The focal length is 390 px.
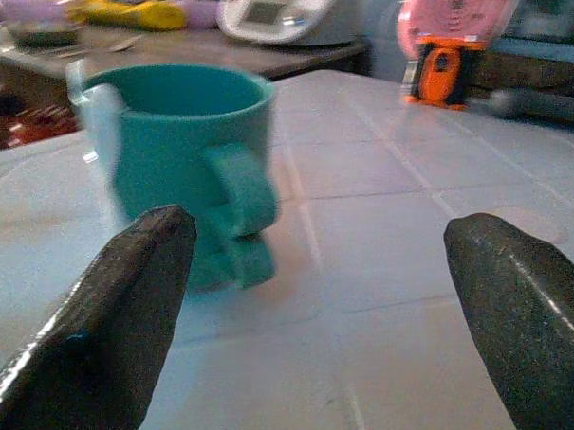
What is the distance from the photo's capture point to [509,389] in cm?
7.5

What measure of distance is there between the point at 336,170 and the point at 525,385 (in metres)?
0.262

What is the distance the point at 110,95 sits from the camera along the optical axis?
126 millimetres

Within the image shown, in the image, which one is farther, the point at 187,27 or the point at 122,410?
the point at 187,27

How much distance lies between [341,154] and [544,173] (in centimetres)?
18.3

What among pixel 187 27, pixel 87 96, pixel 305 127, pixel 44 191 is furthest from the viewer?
pixel 187 27

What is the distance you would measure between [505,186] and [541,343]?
0.295m

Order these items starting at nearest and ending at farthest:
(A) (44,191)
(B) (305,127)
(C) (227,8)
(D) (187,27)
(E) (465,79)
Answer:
1. (A) (44,191)
2. (B) (305,127)
3. (E) (465,79)
4. (C) (227,8)
5. (D) (187,27)

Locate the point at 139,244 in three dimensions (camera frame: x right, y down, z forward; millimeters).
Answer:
(-28, 6, 73)

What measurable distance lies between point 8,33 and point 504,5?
86.1cm

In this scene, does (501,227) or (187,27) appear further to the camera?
(187,27)

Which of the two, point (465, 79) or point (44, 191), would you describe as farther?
point (465, 79)

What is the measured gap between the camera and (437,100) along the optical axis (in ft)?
1.678

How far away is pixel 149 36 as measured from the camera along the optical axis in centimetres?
86.8

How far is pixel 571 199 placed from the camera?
1.020 feet

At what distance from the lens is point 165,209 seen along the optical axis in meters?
0.092

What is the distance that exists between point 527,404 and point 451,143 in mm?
368

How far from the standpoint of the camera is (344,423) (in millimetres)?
143

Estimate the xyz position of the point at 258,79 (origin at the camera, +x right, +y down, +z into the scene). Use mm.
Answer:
(-14, -66, 185)

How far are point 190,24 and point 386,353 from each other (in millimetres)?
1043

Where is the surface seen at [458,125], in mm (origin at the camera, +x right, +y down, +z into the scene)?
(201, -105, 454)

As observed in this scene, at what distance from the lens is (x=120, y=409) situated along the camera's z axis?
0.065m

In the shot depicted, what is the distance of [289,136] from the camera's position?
1.253ft
